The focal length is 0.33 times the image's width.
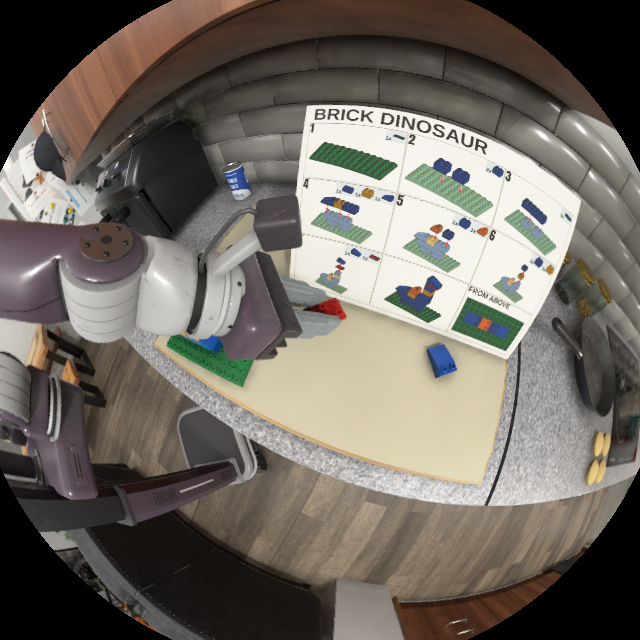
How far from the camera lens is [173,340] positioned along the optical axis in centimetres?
34.0

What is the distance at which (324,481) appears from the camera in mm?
937

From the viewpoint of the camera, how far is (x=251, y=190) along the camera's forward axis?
57.2 centimetres

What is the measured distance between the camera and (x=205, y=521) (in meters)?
0.799

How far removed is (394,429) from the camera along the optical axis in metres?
0.257

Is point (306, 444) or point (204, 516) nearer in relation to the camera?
point (306, 444)

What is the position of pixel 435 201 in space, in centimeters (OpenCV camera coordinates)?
(14.6, -15.0, 21.2)

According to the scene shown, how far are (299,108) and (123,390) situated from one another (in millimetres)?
2222

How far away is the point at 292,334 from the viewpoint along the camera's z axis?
165 millimetres

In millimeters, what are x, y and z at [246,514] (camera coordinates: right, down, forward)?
(-445, 1177, 846)

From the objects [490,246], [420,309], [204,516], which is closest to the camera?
[490,246]

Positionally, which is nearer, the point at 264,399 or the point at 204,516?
the point at 264,399

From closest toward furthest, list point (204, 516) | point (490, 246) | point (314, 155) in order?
point (490, 246) → point (314, 155) → point (204, 516)

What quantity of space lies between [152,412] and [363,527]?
5.363 ft

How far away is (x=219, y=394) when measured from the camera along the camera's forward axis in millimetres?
310

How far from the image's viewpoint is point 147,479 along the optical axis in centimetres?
36.8

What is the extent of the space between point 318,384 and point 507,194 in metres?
0.374

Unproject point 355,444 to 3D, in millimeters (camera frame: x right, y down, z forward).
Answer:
(49, 170, 254)

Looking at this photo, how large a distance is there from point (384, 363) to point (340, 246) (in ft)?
0.604

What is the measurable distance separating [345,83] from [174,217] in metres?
0.578

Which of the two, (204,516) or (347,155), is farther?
(204,516)

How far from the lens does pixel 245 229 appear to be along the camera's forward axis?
0.461m

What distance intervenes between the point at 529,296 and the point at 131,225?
3.281 feet
